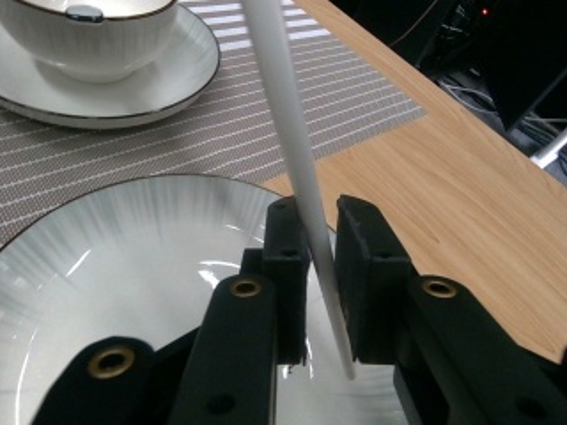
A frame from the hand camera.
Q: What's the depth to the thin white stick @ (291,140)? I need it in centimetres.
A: 7.6 cm
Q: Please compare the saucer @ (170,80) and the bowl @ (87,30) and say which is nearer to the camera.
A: The bowl
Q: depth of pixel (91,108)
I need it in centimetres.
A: 25.9 cm
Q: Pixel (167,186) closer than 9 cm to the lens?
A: No
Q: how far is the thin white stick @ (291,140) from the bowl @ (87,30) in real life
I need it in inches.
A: 7.9 in
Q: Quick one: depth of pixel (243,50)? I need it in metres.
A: 0.372 m
